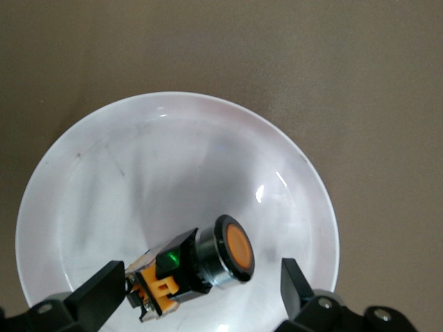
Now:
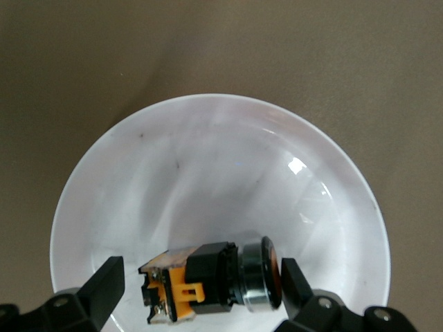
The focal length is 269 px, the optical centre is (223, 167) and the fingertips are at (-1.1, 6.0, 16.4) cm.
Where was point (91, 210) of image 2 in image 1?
[54, 238]
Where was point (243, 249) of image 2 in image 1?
[200, 234]
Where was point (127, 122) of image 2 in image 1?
[57, 145]
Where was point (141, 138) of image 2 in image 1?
[79, 157]
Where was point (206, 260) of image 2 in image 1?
[171, 254]
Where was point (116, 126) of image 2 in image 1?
[48, 152]
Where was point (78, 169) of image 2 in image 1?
[25, 202]
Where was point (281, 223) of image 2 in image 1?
[234, 200]
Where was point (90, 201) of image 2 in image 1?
[49, 230]
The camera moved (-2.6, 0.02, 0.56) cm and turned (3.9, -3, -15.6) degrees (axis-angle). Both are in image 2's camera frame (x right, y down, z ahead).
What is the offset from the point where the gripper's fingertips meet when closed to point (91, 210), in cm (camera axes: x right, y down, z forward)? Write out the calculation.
In image 1: (54, 238)
Lens distortion: small
Corrected for the turn = (54, 238) rotated by (-3.9, 3, 15.6) degrees = (56, 209)
Disparity in x = 56 - 91 = -35 px
Pixels from centre = 56 - 223 = -167 px
Depth = (focal length * move right - pixels from centre * move ahead) / disparity = (269 * (-2.6) - (-167) * 0.56) / (-35) = (-699.4 - (-93.52)) / (-35) = -605.88 / (-35) = 17.3 cm
Right of the camera = (x - centre x) * depth / focal length = (91 - 223) * 17.3 / 269 = -8.5 cm
Down from the camera = (y - centre y) * depth / focal length = (210 - 167) * 17.3 / 269 = 2.8 cm
Offset = (right, down, depth) - fingertips = (-8.5, 2.8, 17.3) - (-1.1, 6.0, 16.4) = (-7.4, -3.2, 0.9) cm
Is that point where the fingertips would close? no
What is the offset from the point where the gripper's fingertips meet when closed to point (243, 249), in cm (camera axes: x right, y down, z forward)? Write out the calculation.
In image 1: (200, 234)
Lens distortion: small
Corrected for the turn = (200, 234) rotated by (-3.9, 3, 15.6) degrees = (194, 246)
Disparity in x = 194 - 243 = -49 px
Pixels from centre = 194 - 223 = -29 px
Depth = (focal length * move right - pixels from centre * move ahead) / disparity = (269 * (-2.6) - (-29) * 0.56) / (-49) = (-699.4 - (-16.24)) / (-49) = -683.16 / (-49) = 13.9 cm
Right of the camera = (x - centre x) * depth / focal length = (243 - 223) * 13.9 / 269 = 1.0 cm
Down from the camera = (y - centre y) * depth / focal length = (249 - 167) * 13.9 / 269 = 4.2 cm
Offset = (right, down, depth) - fingertips = (1.0, 4.2, 13.9) - (-1.1, 6.0, 16.4) = (2.1, -1.8, -2.5) cm
Is that point where the fingertips would close? no
